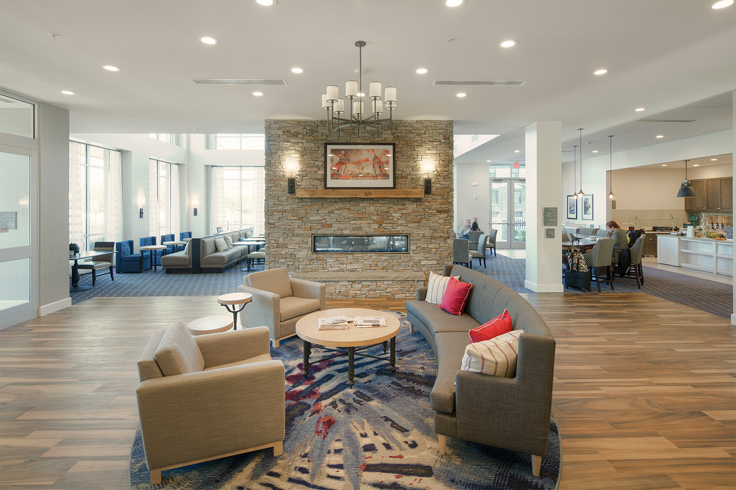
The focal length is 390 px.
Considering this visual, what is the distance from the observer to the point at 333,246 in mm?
6996

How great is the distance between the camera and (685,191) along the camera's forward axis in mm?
9852

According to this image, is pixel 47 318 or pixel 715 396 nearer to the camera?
pixel 715 396

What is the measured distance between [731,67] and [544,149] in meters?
2.85

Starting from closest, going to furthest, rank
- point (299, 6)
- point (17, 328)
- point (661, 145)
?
1. point (299, 6)
2. point (17, 328)
3. point (661, 145)

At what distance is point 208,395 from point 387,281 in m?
4.93

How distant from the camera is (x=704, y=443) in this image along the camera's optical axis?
8.27 ft

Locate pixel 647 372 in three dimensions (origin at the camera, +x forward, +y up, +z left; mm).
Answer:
(3639, -1187, -2594)

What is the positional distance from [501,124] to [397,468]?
6.43m

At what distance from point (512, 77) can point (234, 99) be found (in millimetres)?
3667

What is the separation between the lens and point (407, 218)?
22.8ft

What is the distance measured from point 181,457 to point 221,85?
4225mm

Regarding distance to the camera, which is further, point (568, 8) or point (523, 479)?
point (568, 8)

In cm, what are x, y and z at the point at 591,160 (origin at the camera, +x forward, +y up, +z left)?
(1227, 263, -701)

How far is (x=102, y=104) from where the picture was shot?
5.75m

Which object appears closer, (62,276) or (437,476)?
(437,476)

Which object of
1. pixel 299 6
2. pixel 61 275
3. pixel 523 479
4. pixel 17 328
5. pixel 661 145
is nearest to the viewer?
pixel 523 479

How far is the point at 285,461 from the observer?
2.34 m

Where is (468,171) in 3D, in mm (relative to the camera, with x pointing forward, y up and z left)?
(13609, 2564, -3501)

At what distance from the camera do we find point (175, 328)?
2652mm

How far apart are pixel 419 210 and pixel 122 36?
4.79 metres

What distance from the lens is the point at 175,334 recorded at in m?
2.53

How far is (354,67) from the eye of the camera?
4.25 metres
